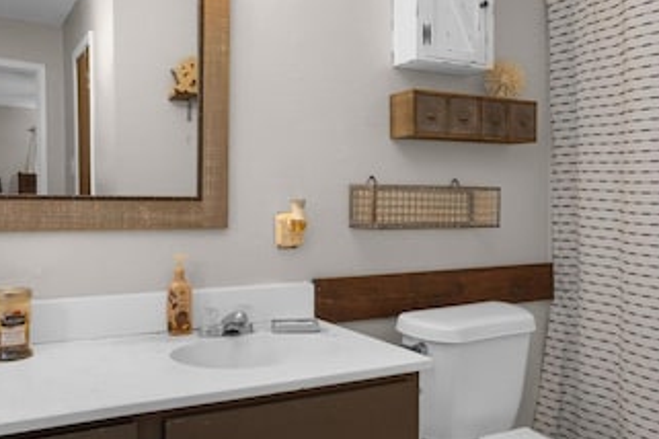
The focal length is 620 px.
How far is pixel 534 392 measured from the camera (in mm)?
2380

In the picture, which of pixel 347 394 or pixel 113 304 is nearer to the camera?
pixel 347 394

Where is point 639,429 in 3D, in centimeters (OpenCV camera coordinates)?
(101, 69, 207)

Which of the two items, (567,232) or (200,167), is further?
(567,232)

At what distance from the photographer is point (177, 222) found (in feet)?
5.47

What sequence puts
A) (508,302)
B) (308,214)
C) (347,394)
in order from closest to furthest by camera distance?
(347,394), (308,214), (508,302)

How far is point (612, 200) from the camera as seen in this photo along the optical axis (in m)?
2.19

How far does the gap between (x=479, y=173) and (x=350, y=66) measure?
0.63 metres

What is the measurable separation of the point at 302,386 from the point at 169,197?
692 millimetres

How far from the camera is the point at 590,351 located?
7.44ft

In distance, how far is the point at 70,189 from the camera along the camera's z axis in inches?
60.3

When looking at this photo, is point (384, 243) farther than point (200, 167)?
Yes

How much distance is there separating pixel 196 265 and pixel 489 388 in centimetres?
95

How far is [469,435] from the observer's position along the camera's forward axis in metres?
1.85

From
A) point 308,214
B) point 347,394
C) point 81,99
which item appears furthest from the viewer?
point 308,214

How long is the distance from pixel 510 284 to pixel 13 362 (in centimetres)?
165

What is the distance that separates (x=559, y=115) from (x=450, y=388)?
46.0 inches

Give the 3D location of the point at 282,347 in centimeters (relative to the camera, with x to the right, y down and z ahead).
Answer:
(-13, 34, 161)

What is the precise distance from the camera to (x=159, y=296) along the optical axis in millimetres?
1622

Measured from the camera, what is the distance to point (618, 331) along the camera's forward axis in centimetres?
217

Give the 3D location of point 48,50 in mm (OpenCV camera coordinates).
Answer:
(-695, -417, 1499)

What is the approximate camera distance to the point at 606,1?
7.21 ft

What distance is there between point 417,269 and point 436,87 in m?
0.62
